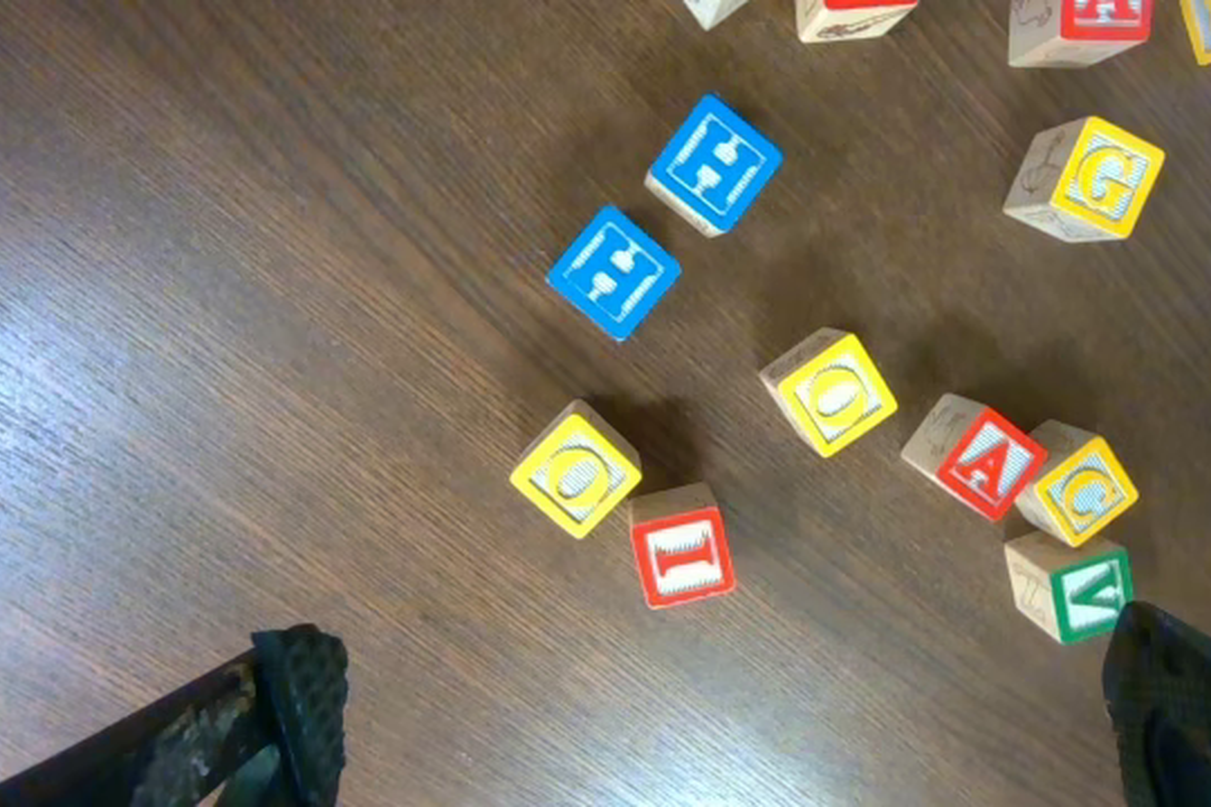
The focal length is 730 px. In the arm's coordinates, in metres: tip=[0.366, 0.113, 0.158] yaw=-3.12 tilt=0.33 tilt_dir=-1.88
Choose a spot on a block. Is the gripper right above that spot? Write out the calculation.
Block: pixel (579, 467)
Where the gripper would land: (646, 432)
Offset right in the image ≈ -0.022 m
Offset up in the image ≈ -0.006 m
Image right, in the arm's axes = (cos(yaw), sin(yaw)) = (cos(-3.12), sin(-3.12)) = (-1.000, -0.022)
Image up, in the arm's axes = (-sin(yaw), cos(yaw)) = (0.022, -1.000)
Move = offset right * image right + offset up * image up = -0.022 * (-1.000, -0.022) + (-0.006) * (0.022, -1.000) = (0.022, 0.006) m
New position = tip + move = (0.366, 0.113) + (0.022, 0.006) = (0.388, 0.119) m
Distance to move = sqrt(0.022^2 + 0.006^2) = 0.023 m
Lined up (within 0.02 m)? 0.023 >= 0.02, so no
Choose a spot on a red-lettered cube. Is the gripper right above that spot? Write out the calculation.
Red-lettered cube: pixel (680, 536)
Where the gripper would land: (646, 432)
Offset right in the image ≈ 0.010 m
Offset up in the image ≈ -0.029 m
Image right, in the arm's axes = (cos(yaw), sin(yaw)) = (cos(-3.12), sin(-3.12)) = (-1.000, -0.022)
Image up, in the arm's axes = (-sin(yaw), cos(yaw)) = (0.022, -1.000)
Move = offset right * image right + offset up * image up = 0.010 * (-1.000, -0.022) + (-0.029) * (0.022, -1.000) = (-0.011, 0.029) m
New position = tip + move = (0.366, 0.113) + (-0.011, 0.029) = (0.355, 0.142) m
Distance to move = sqrt((-0.011)^2 + 0.029^2) = 0.031 m
Lined up (within 0.02 m)? 0.031 >= 0.02, so no
